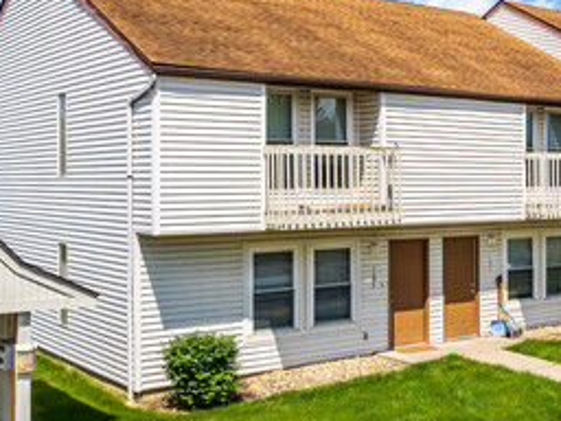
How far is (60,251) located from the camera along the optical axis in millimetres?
18557

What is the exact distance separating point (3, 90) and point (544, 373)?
14570 millimetres

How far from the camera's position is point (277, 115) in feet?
52.8

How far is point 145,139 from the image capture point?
14683mm

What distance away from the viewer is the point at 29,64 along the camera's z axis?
19872 mm

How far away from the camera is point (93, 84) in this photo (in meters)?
16.7

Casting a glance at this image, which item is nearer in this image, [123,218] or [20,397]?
[20,397]

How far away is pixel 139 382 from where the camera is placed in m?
15.0

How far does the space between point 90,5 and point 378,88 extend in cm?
560

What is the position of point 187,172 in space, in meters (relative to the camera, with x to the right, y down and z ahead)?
(-1.49, -0.66, 14.40)

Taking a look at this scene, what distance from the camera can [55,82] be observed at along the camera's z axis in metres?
18.5

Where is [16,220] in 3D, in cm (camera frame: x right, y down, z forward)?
(-596, 19, 2083)

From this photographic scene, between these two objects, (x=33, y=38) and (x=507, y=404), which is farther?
(x=33, y=38)

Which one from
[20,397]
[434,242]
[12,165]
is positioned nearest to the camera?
[20,397]

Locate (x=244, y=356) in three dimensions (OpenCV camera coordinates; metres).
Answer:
(-0.60, 2.69, 15.79)

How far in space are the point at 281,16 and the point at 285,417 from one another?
9664 mm

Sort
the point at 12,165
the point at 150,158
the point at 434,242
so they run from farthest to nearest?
the point at 12,165 → the point at 434,242 → the point at 150,158

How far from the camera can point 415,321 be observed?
17.8 meters

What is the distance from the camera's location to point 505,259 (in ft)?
62.0

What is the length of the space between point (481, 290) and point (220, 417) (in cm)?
762

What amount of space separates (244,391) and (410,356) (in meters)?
3.78

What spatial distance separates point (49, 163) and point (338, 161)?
6.65m

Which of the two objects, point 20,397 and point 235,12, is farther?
point 235,12
